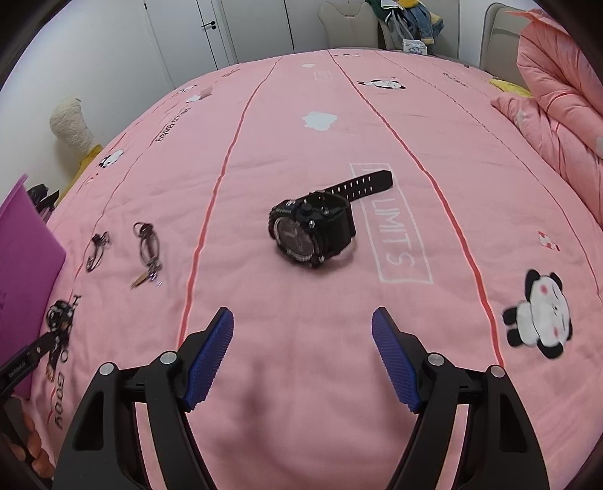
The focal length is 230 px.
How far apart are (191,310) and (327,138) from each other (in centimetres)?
27.1

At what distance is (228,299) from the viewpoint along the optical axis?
17.6 centimetres

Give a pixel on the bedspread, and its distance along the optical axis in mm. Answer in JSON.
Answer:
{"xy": [302, 124], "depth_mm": 327}

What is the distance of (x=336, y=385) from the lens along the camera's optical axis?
0.428 feet

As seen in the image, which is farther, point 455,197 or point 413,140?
point 413,140

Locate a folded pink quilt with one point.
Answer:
[557, 98]

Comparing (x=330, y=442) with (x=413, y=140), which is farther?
(x=413, y=140)

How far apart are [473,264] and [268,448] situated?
21.1 cm

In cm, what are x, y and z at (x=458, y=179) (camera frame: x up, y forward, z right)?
(9.2, 21.9, 18.6)

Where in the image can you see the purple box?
(22, 264)

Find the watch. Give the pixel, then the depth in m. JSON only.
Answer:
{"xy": [312, 226], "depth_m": 0.151}

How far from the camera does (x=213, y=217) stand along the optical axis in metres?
0.231

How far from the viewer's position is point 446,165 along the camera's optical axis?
9.28 inches

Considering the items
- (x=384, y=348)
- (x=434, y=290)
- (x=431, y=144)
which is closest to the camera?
(x=384, y=348)

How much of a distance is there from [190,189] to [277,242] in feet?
0.555

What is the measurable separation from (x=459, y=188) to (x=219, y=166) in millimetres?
309

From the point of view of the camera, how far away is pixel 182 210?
0.248 m

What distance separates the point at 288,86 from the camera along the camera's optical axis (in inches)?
18.74

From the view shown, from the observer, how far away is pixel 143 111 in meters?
1.719

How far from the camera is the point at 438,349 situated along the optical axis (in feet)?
0.429

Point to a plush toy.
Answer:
(73, 129)

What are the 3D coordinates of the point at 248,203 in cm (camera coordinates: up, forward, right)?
(5.7, 23.5, -5.7)

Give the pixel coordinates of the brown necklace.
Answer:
(146, 248)
